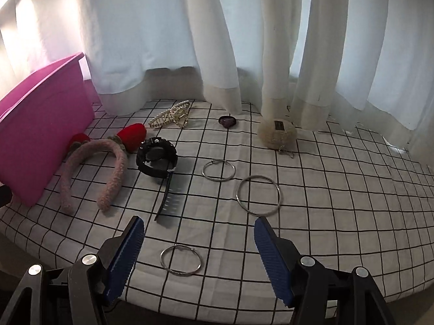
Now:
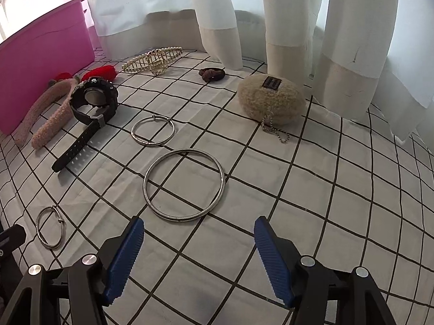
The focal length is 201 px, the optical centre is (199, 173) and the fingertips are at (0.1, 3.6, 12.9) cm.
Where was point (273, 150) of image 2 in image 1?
[290, 163]
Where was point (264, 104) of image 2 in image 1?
[280, 140]
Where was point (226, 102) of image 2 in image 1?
[249, 141]
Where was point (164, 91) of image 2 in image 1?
[202, 140]
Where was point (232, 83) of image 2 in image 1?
[245, 126]
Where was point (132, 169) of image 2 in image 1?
[224, 198]
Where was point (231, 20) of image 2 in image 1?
[236, 79]
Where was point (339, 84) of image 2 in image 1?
[310, 115]
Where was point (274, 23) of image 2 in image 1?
[271, 84]
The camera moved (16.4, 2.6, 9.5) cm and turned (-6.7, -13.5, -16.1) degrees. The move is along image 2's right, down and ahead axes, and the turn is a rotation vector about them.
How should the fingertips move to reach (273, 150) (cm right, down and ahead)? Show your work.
In image 1: (290, 163)
Lens distortion: too large to triangulate
Estimated depth ≈ 18.5 cm
Right of the camera ≈ 7.2 cm
Down from the camera ≈ -2.3 cm
From the fingertips = (right, down, depth) − fingertips = (7.2, -2.3, 18.5) − (0.1, 3.6, 12.9) = (7.1, -5.9, 5.6) cm
Would closing now pinch that exact spot? no
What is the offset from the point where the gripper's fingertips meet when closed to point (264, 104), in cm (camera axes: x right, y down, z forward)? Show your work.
In image 1: (280, 140)
Lens distortion: too large to triangulate
Estimated depth ≈ 18.2 cm
Right of the camera ≈ 6.4 cm
Down from the camera ≈ -6.8 cm
From the fingertips = (right, down, depth) − fingertips = (6.4, -6.8, 18.2) − (0.1, 3.6, 12.9) = (6.3, -10.4, 5.3) cm
Would closing now pinch that exact spot? no
